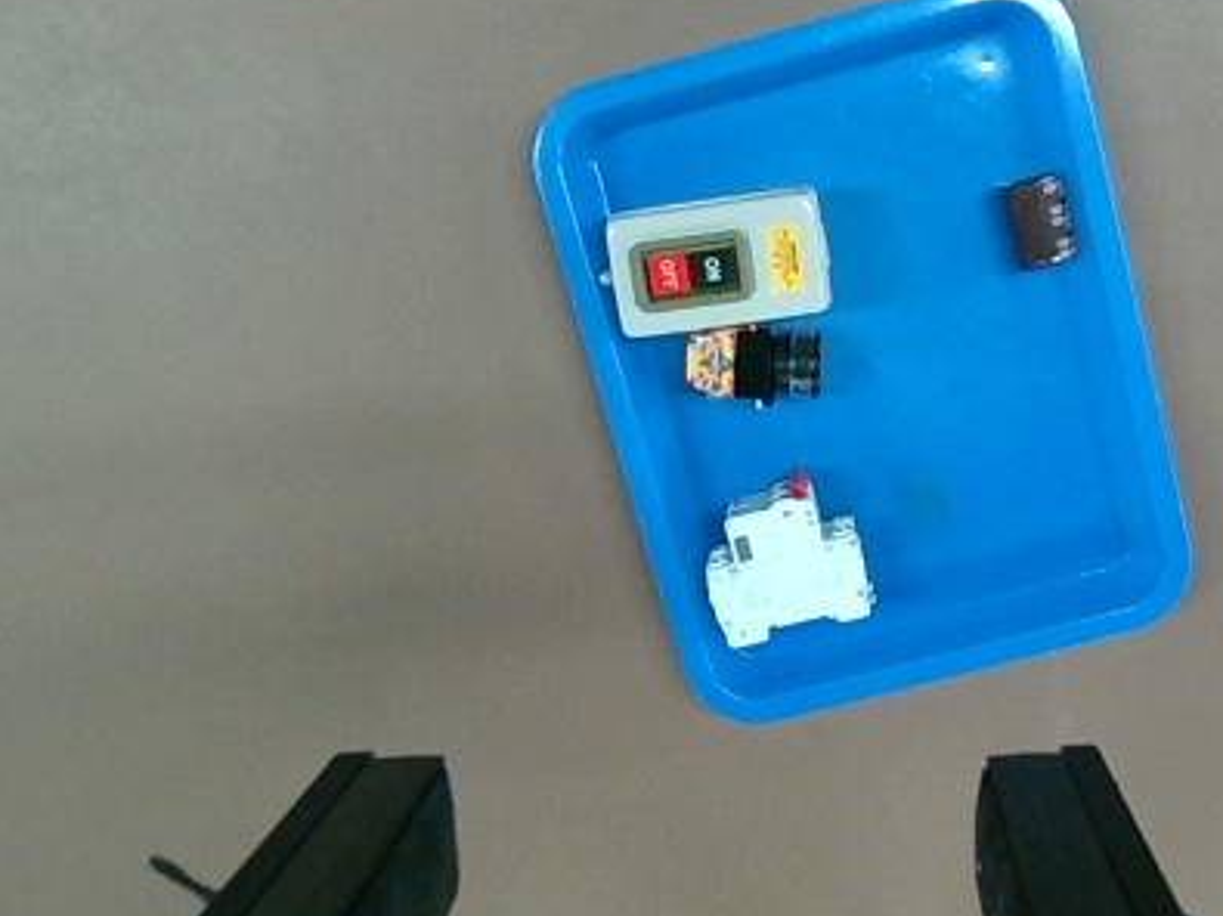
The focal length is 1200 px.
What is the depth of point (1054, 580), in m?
0.63
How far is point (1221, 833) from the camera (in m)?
0.66
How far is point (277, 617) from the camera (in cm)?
64.5
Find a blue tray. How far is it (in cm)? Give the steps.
Location: (986, 428)
Endpoints: (787, 33), (949, 675)
Apparent span = sqrt((949 - 787)**2 + (675 - 33)**2) = 662 px
True span ~ 33.0 cm
Distance = focal length * true span / apparent span = 1200 * 33.0 / 662 = 59.8 cm
